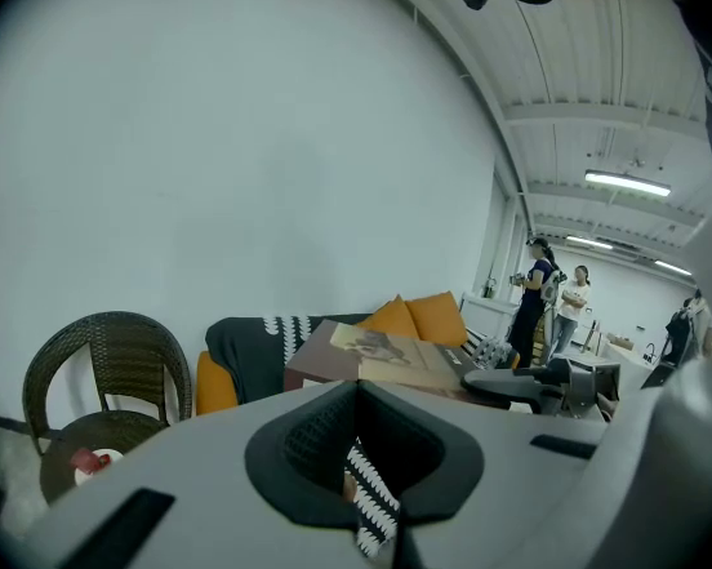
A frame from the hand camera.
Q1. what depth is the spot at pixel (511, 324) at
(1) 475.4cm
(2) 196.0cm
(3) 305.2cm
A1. 2

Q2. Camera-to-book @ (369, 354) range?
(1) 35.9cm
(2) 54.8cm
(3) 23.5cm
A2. 3

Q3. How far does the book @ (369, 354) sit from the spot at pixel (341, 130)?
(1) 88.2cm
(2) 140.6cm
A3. 1

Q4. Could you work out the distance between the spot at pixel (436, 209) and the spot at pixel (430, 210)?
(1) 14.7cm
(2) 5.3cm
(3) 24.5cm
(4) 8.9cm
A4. 4

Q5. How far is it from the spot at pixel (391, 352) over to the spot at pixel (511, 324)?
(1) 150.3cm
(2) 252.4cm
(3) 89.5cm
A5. 2

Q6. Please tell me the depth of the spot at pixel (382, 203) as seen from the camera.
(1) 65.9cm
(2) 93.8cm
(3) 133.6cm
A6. 2

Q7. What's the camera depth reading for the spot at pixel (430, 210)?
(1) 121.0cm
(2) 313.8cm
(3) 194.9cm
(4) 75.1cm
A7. 1

